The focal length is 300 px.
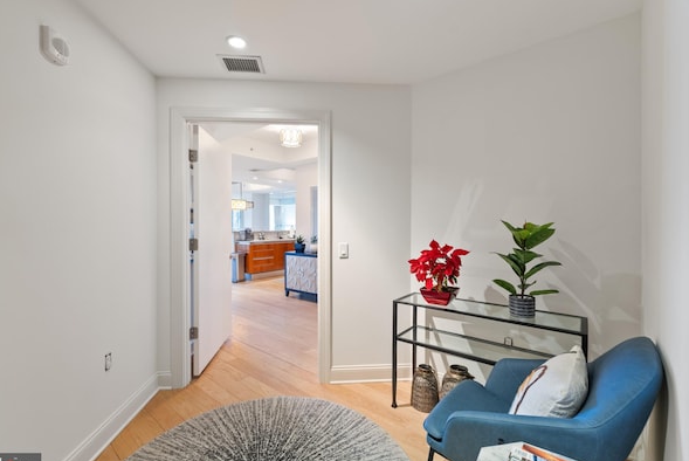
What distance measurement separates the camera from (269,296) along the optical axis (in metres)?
5.16

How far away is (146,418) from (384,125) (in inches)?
103

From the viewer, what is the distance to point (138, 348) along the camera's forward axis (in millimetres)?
2003

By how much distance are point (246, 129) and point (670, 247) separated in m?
3.13

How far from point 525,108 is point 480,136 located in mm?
299

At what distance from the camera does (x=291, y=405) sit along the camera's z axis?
80.8 inches

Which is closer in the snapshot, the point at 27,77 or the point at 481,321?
the point at 27,77

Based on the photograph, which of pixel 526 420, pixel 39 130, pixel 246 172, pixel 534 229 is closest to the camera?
pixel 526 420

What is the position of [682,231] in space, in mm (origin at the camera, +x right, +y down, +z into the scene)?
(966, 1, 898)

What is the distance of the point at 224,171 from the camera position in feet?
9.60

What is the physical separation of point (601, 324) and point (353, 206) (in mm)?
1664

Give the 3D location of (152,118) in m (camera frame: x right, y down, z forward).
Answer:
(-1.39, -0.81, 2.13)

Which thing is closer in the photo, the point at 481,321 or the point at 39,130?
the point at 39,130

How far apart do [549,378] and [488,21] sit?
1789 mm

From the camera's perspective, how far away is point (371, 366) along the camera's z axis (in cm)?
241

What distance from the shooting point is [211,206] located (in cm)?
265

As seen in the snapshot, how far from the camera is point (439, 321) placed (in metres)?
2.29

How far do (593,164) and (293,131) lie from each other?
3.62 m

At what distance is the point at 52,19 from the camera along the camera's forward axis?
132cm

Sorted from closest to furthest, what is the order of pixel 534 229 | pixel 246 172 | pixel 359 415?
pixel 534 229
pixel 359 415
pixel 246 172

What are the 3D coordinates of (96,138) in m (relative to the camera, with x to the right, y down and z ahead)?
(-1.36, -0.50, 1.60)

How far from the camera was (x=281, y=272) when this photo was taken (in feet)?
24.1
